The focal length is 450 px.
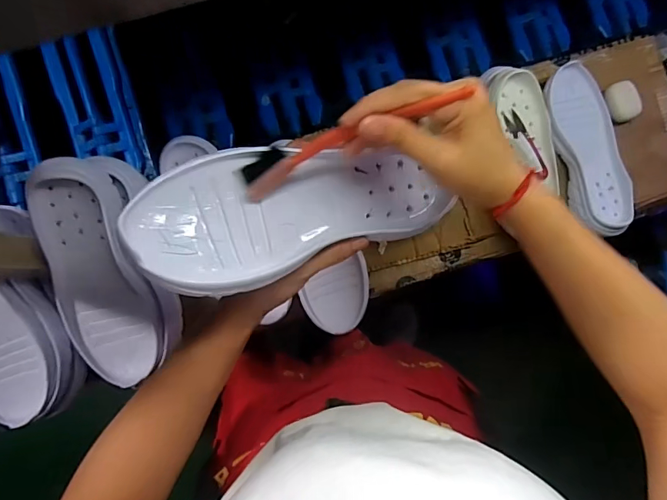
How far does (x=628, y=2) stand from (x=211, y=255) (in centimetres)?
82.7

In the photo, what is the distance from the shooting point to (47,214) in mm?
499

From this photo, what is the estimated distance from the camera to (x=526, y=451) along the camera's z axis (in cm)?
92.4

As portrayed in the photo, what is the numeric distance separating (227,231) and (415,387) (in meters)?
0.303

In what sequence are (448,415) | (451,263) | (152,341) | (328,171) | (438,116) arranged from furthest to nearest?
1. (451,263)
2. (152,341)
3. (448,415)
4. (328,171)
5. (438,116)

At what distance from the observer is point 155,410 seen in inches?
13.92

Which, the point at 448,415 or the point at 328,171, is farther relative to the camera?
the point at 448,415

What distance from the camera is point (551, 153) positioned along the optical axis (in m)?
0.592

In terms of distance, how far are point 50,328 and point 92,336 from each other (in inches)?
2.04

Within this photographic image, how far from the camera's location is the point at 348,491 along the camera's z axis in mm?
242

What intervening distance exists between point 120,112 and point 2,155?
0.176m

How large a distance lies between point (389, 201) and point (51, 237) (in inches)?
14.90

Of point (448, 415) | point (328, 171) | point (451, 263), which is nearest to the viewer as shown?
point (328, 171)

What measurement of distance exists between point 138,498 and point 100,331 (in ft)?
0.911

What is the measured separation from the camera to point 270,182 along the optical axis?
33.0 centimetres

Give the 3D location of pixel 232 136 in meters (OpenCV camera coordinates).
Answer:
(-0.151, -0.172, 0.690)

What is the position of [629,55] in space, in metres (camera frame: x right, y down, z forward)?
(0.460, -0.301, 0.665)

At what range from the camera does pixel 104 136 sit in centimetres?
68.4

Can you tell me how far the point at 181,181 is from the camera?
0.311 metres

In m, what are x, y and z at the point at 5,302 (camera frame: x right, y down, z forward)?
(-0.370, 0.060, 0.529)

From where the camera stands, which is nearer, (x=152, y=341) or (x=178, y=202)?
(x=178, y=202)

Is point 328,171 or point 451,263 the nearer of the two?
point 328,171

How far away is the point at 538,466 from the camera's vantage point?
901 millimetres
